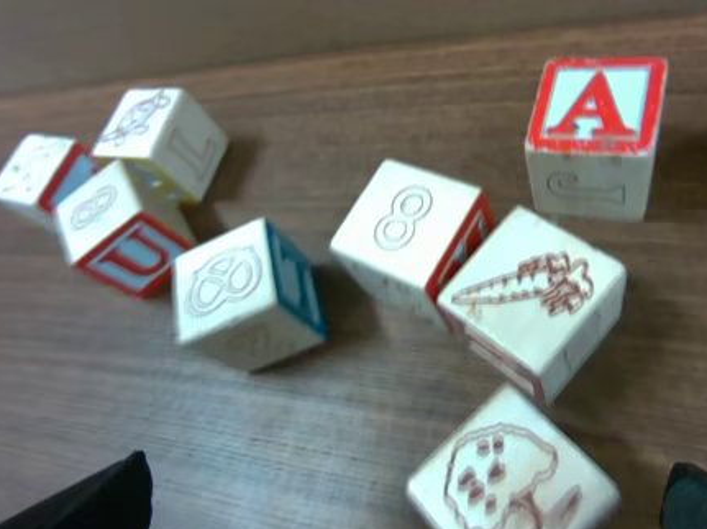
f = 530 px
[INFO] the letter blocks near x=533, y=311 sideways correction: Right by 2.8 cm
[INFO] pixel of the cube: x=594, y=133
